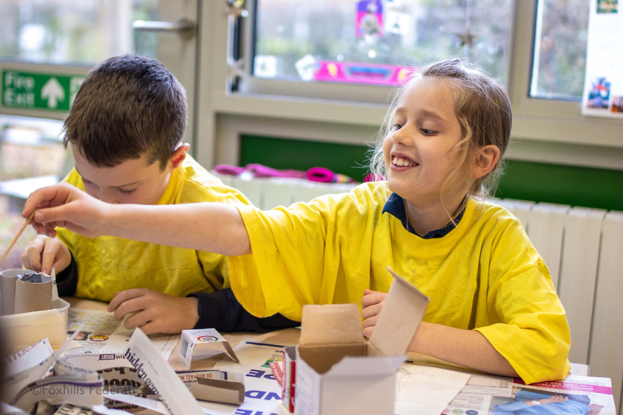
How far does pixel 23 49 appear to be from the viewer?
2406 mm

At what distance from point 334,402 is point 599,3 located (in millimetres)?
1493

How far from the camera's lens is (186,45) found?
6.60 ft

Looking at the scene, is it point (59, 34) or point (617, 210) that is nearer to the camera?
point (617, 210)

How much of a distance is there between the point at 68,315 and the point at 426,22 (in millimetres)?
1367

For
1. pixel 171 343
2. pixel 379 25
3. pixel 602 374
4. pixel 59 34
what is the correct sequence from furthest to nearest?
pixel 59 34 → pixel 379 25 → pixel 602 374 → pixel 171 343

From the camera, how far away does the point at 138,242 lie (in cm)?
117

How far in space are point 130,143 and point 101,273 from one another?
340 millimetres

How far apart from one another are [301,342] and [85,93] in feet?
2.10

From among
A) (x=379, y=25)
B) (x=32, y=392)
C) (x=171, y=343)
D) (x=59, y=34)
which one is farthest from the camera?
(x=59, y=34)

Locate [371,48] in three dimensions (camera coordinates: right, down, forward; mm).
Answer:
(201, -531, 1870)

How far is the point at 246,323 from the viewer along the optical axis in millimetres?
1018

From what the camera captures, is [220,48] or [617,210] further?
[220,48]

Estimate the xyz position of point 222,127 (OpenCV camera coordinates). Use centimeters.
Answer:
(-33, -29, 205)

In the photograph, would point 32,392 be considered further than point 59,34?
No

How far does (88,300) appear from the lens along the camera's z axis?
1.17 meters

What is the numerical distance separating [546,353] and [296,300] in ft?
1.40

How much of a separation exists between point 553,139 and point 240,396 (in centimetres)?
128

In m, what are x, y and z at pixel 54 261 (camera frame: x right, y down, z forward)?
(-0.51, 0.11, 1.12)

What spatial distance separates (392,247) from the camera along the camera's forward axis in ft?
3.54

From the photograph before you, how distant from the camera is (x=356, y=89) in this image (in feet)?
6.22

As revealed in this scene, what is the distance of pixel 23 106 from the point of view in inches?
89.8

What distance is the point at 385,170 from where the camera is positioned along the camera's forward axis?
1236 mm
